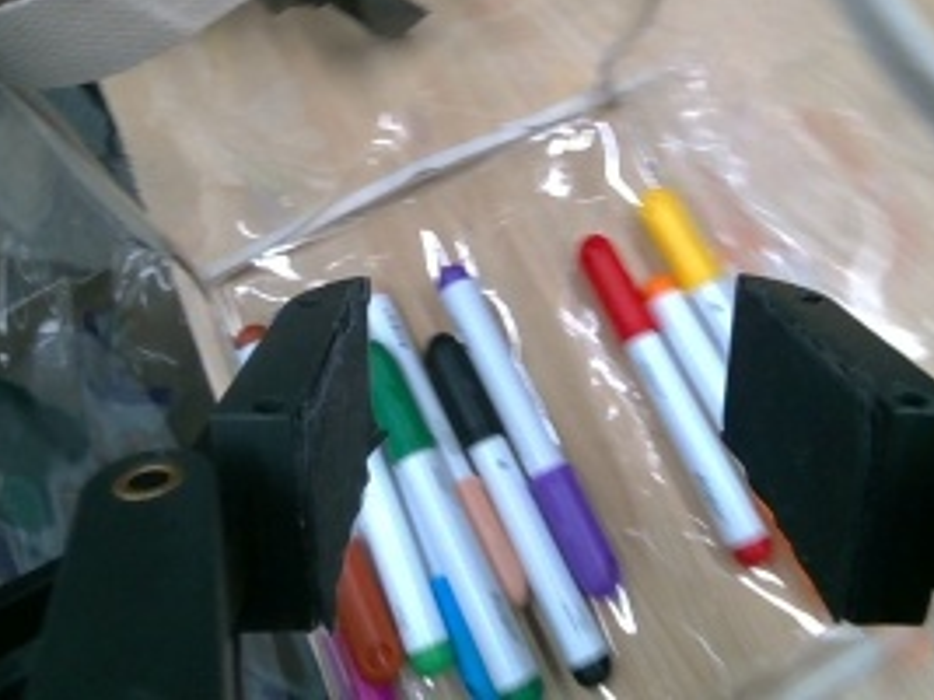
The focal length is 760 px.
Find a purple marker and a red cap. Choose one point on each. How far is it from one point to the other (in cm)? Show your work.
Purple marker: pixel (561, 498), depth ≈ 26.7 cm
Red cap: pixel (603, 264), depth ≈ 30.0 cm
Offset across the image ≈ 8.6 cm
Depth offset = 30.0 - 26.7 = 3.3 cm
Straight-line distance = √(offset across the image² + depth offset²) = √(8.6² + 3.3²) = 9.2 cm
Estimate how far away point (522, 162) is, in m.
0.332
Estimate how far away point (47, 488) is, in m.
0.309
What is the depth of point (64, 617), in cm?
5.2
